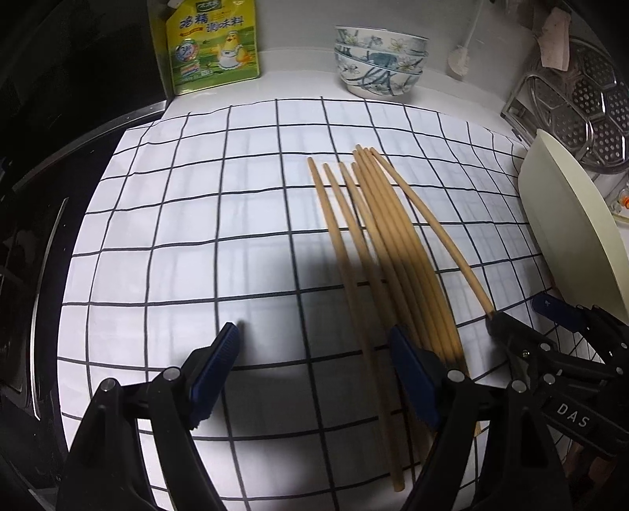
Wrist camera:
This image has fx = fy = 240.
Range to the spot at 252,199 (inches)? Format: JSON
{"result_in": 6.2}
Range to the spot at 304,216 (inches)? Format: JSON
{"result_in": 6.1}
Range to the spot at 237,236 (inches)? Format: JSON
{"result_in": 5.7}
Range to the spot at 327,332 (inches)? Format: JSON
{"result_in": 4.9}
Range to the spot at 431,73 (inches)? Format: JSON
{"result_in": 11.5}
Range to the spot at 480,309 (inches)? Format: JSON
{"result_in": 5.4}
